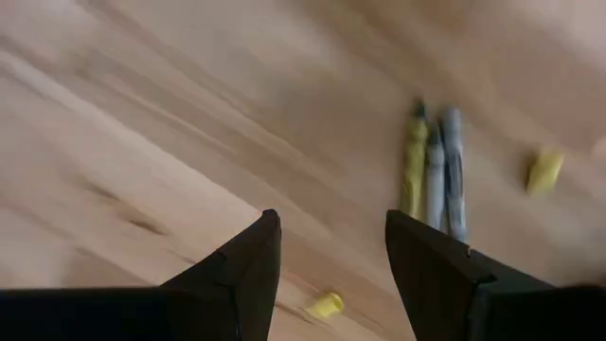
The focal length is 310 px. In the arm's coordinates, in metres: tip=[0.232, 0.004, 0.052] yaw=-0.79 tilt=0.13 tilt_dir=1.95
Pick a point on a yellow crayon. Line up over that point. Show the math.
Yellow crayon: at (418, 131)
Where the gripper would land: (342, 167)
Error right in the image: about 0.039 m
Error up in the image: about 0.021 m
Image right, in the arm's axes = (cos(yaw), sin(yaw)) = (cos(-0.79), sin(-0.79)) = (0.704, -0.710)
Image up, in the arm's axes = (-sin(yaw), cos(yaw)) = (0.710, 0.704)
Move = error right * image right + error up * image up = 0.039 * (0.704, -0.710) + 0.021 * (0.710, 0.704) = (0.042, -0.013) m
Target = tip + move = (0.232, 0.004) + (0.042, -0.013) = (0.274, -0.009) m
Length of the move = sqrt(0.042^2 + (-0.013)^2) = 0.044 m
Lined up before the move (within 0.02 m)? 0.044 >= 0.02, so no
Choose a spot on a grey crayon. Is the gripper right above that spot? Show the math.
Grey crayon: at (451, 119)
Where the gripper would land: (342, 167)
Error right in the image: about 0.056 m
Error up in the image: about 0.028 m
Image right, in the arm's axes = (cos(yaw), sin(yaw)) = (cos(-0.79), sin(-0.79)) = (0.704, -0.710)
Image up, in the arm's axes = (-sin(yaw), cos(yaw)) = (0.710, 0.704)
Move = error right * image right + error up * image up = 0.056 * (0.704, -0.710) + 0.028 * (0.710, 0.704) = (0.059, -0.020) m
Target = tip + move = (0.232, 0.004) + (0.059, -0.020) = (0.291, -0.016) m
Length of the move = sqrt(0.059^2 + (-0.020)^2) = 0.062 m
Lined up (within 0.02 m)? 0.062 >= 0.02, so no
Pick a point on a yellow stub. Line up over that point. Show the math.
Yellow stub: at (543, 173)
Where the gripper would land: (342, 167)
Error right in the image: about 0.109 m
Error up in the image: about -0.001 m
Image right, in the arm's axes = (cos(yaw), sin(yaw)) = (cos(-0.79), sin(-0.79)) = (0.704, -0.710)
Image up, in the arm's axes = (-sin(yaw), cos(yaw)) = (0.710, 0.704)
Move = error right * image right + error up * image up = 0.109 * (0.704, -0.710) + (-0.001) * (0.710, 0.704) = (0.076, -0.078) m
Target = tip + move = (0.232, 0.004) + (0.076, -0.078) = (0.308, -0.074) m
Length of the move = sqrt(0.076^2 + (-0.078)^2) = 0.109 m
Lined up before the move (within 0.02 m)? 0.109 >= 0.02, so no
